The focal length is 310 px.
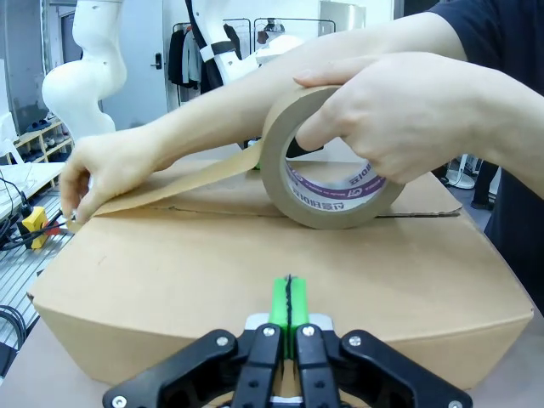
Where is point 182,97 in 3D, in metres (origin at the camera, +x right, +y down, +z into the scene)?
(-1.241, -1.558, 3.779)

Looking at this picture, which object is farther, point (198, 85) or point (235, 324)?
point (198, 85)

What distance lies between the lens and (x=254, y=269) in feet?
0.619

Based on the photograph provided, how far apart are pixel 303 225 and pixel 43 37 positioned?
3763mm

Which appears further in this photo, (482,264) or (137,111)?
(137,111)

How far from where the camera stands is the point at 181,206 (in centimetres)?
26.4

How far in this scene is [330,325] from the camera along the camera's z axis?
0.125 meters

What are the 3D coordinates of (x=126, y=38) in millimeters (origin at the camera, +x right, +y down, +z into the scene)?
(-1881, -2212, 3094)

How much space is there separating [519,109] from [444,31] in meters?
0.170

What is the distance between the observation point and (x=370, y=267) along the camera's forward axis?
195 millimetres

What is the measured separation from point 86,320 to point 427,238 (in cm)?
25.2

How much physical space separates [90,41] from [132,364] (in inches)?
24.80

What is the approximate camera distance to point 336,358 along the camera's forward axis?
4.10 inches

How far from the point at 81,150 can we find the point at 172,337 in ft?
0.694

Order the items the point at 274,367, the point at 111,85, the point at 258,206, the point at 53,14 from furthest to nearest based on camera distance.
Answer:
the point at 53,14
the point at 111,85
the point at 258,206
the point at 274,367

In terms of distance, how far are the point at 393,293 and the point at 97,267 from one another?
0.663ft

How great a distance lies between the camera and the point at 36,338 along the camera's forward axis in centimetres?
23.3

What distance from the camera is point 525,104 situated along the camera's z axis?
0.128 metres

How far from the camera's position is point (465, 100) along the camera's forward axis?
143 millimetres

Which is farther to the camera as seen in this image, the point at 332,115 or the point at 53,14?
the point at 53,14

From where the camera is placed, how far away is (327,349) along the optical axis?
10.9 cm

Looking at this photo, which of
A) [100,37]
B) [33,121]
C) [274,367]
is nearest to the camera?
[274,367]

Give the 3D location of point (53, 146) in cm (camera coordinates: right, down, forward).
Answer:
(-230.3, -69.0, 253.6)
